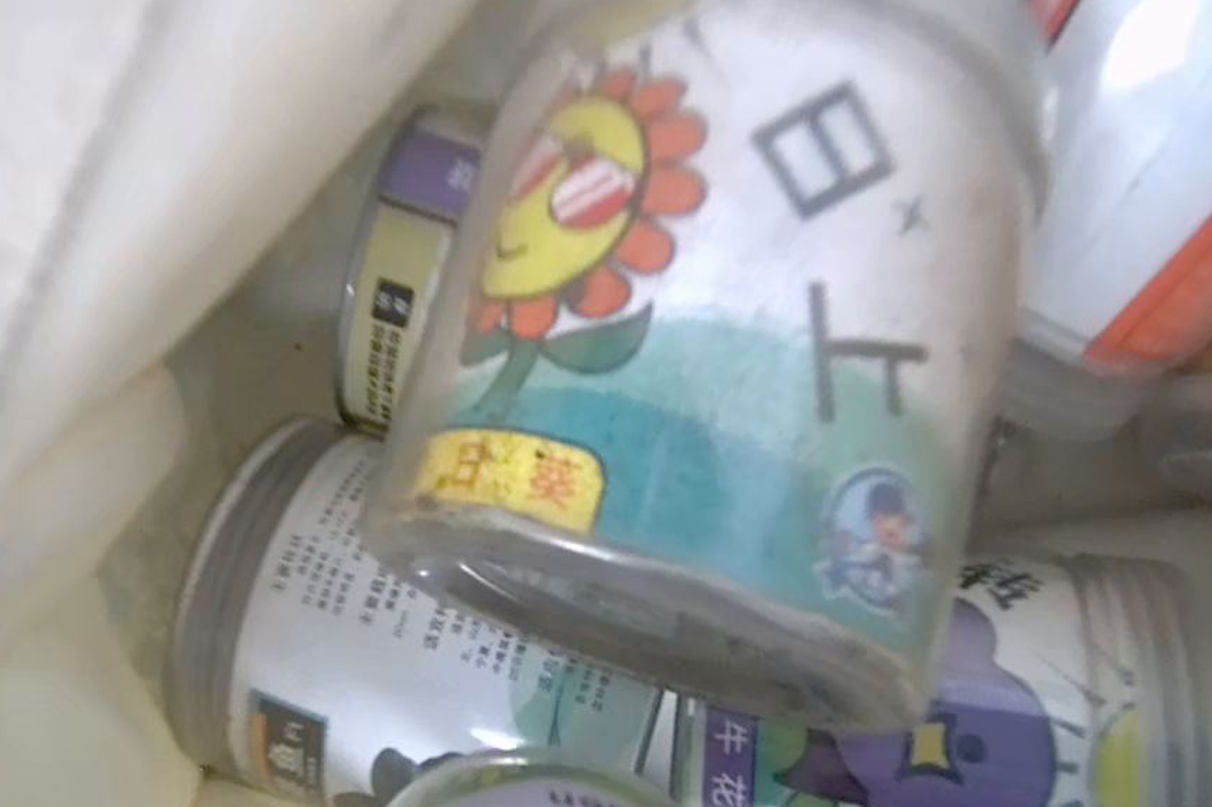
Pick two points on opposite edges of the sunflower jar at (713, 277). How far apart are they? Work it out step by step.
True size ~ 7.2 cm
Edge pixels: (472, 207), (1001, 362)
Size in the image = sqrt((1001 - 472)**2 + (362 - 207)**2) = 551 px
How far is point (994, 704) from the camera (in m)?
0.154
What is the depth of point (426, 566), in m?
0.129
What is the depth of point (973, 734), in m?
0.154
